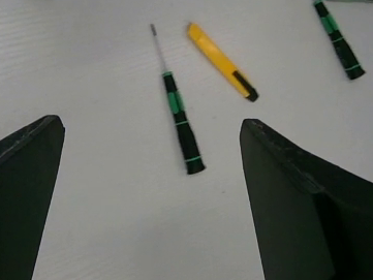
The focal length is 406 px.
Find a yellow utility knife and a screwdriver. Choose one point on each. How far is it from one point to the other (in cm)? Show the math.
Yellow utility knife: at (222, 61), depth ≈ 39.9 cm
Screwdriver: at (180, 110), depth ≈ 37.8 cm
Gap across the image ≈ 6.3 cm
Depth gap = 39.9 − 37.8 = 2.1 cm
Straight-line distance = √(gap across the image² + depth gap²) = √(6.3² + 2.1²) = 6.6 cm
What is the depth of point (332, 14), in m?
0.457
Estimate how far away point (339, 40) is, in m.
0.444
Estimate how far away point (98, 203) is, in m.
0.353
